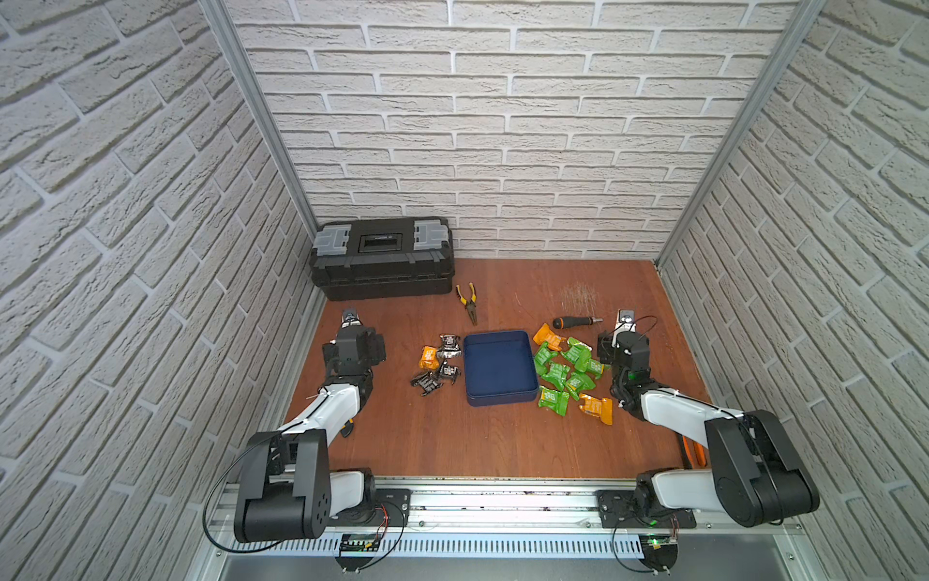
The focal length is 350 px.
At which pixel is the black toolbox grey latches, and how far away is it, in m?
(391, 256), 0.999 m
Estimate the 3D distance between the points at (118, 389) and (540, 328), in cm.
89.0
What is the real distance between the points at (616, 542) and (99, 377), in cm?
94.4
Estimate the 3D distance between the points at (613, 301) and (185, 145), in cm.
112.8
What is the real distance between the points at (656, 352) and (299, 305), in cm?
108.1
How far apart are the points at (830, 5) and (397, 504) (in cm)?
133.1
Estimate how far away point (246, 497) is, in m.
0.420
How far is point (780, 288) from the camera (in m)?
0.780
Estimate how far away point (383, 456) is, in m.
0.828
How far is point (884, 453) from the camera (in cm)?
58.0
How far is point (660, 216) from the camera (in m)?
1.134
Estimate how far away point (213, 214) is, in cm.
72.1
